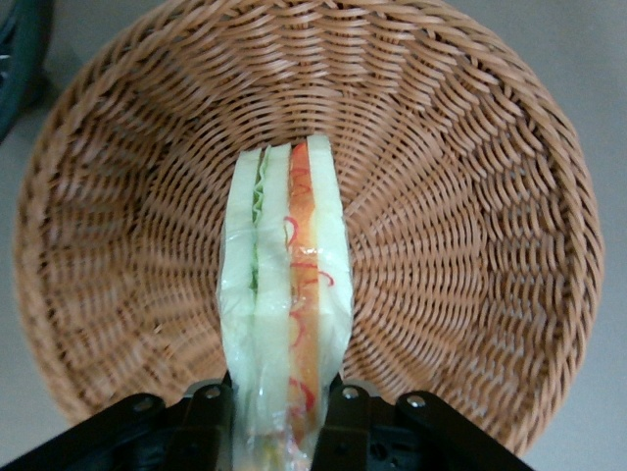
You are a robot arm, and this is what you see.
Query: Do you think the surface at (192, 296) or the surface at (580, 173) is closer to the camera?
Result: the surface at (580, 173)
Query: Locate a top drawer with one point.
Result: not in view
Query: Say the depth of the sandwich. [metres]
Result: 0.14 metres
Query: For this image, determine the depth of the surface at (290, 278). [metres]
Result: 0.14 metres
Query: Compute the depth difference, the basket at (460, 226) minus the surface at (228, 415). [metres]
Result: 0.11 metres
